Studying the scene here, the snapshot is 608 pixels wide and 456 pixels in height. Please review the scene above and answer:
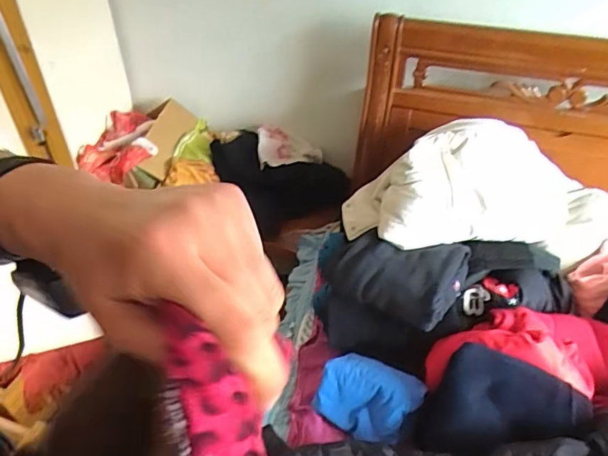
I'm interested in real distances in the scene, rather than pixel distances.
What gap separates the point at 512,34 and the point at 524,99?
0.518 feet

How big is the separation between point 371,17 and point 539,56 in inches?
15.97

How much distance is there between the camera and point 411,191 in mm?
1055

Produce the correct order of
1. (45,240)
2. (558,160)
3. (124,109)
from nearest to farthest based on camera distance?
(45,240) → (558,160) → (124,109)

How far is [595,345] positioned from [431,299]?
33.4 cm

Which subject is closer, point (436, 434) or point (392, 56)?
point (436, 434)

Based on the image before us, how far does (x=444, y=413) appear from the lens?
0.896 metres

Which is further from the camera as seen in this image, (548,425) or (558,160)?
(558,160)

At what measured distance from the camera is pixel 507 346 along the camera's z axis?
92.0 centimetres

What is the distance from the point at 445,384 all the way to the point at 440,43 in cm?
78.2

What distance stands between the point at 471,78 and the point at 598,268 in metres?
0.532

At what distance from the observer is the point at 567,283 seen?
1.073m

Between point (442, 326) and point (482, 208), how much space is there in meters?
0.280

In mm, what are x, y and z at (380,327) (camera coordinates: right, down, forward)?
(158, 208, 1056)

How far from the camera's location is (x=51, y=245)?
24.8 centimetres

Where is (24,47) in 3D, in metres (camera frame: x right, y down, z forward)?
(-0.479, -0.310, 0.853)

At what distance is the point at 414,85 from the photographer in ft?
4.330

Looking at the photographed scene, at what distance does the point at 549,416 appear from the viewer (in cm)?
84.0

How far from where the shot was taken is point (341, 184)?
1.582 m

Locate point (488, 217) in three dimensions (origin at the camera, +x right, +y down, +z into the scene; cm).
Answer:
(40.4, -2.3, 111.4)

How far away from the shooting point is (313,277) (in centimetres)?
132.4

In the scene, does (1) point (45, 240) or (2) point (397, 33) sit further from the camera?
(2) point (397, 33)

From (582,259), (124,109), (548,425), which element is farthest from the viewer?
(124,109)
